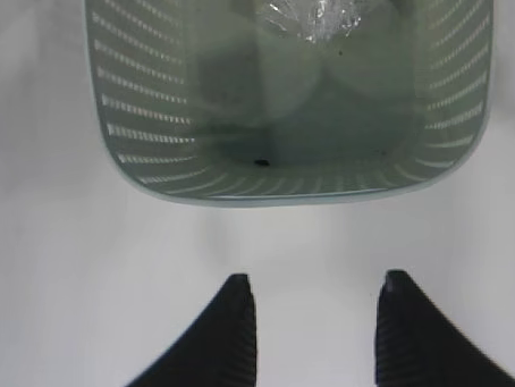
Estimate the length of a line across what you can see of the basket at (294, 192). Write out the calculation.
Actual size: about 15.2 cm
Edge pixels: (90, 63), (491, 63)
Apparent size = 491 - 90 = 401 px
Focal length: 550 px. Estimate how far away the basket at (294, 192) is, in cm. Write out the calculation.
Distance from the camera = focal length * actual size / apparent size = 550 * 15.2 / 401 = 20.8 cm
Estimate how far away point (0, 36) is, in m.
0.315
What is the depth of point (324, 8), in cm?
26.5
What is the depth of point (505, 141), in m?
0.289
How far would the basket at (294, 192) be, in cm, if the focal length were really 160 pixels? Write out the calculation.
Distance from the camera = focal length * actual size / apparent size = 160 * 15.2 / 401 = 6.1 cm
